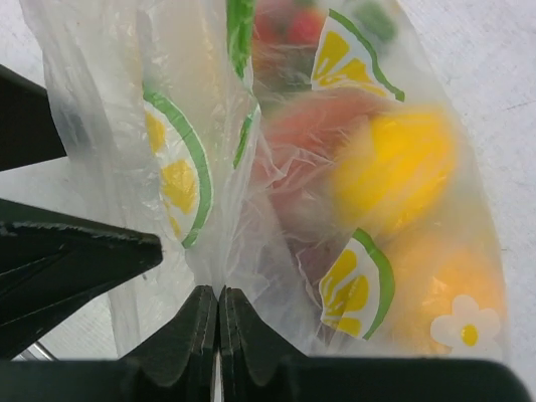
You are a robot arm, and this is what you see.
Q: 20 millimeters of clearance, enough for the fruit at (356, 288)?
A: No
Q: The fruit at (356, 288) is how far from the camera? Use mm. Reply in plain English.
A: Relative to the camera, the fruit at (356, 288) sits at a depth of 233 millimeters.
Q: how wide is the yellow lemon at (396, 163), more than 170 millimeters?
A: No
Q: From the camera, how far is the yellow lemon at (396, 163)? Use mm. Reply in plain English.
A: From the viewpoint of this photo, the yellow lemon at (396, 163) is 242 millimeters away.
